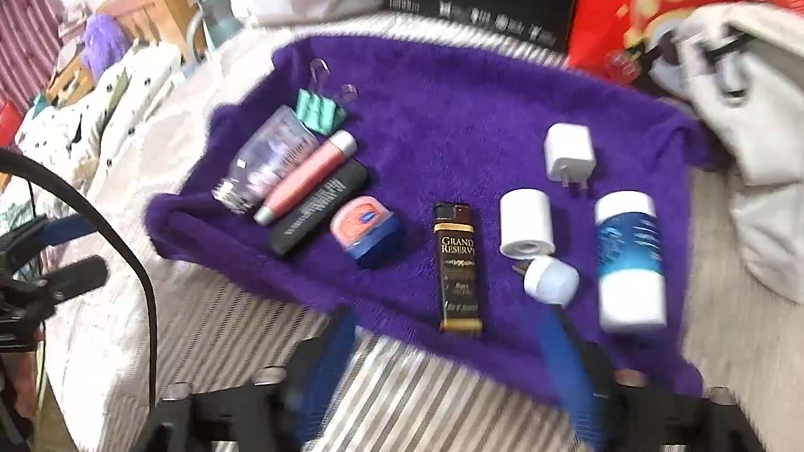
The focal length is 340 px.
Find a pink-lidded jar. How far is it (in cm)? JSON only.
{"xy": [365, 229], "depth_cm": 18.7}
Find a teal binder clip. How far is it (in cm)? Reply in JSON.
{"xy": [318, 113], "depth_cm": 24.1}
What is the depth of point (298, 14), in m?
0.32
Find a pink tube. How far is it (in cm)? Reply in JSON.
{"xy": [310, 176], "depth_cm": 21.6}
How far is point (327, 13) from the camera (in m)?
0.32
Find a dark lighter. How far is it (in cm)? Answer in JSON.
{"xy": [457, 268], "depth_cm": 18.3}
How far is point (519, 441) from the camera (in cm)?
15.2
